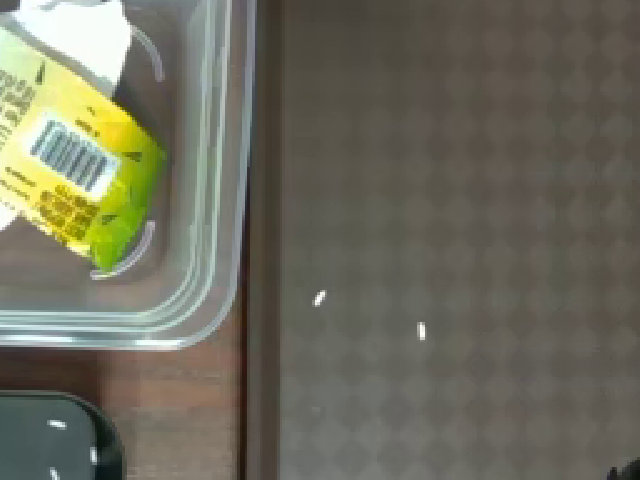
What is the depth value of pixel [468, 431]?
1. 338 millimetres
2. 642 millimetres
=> 1
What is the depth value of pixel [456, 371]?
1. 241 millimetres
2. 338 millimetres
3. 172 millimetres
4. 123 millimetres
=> 2
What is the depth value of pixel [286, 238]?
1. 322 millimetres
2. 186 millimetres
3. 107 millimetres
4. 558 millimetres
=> 1
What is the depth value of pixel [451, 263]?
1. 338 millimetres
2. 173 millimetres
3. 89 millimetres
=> 1
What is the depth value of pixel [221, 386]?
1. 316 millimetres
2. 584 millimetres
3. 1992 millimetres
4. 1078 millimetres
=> 1
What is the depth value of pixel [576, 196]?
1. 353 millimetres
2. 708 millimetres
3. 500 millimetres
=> 1
